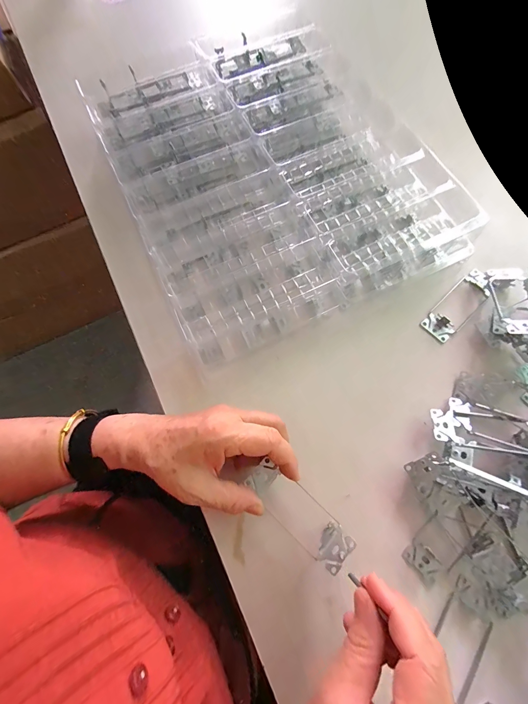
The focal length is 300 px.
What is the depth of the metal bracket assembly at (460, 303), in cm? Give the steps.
Edge pixels: (486, 273), (427, 333)
Real size ~ 9.8 cm
Apparent size = sqrt((486 - 427)**2 + (333 - 273)**2) = 84 px
Distance = focal length * real size / apparent size = 300 * 9.8 / 84 = 35.0 cm
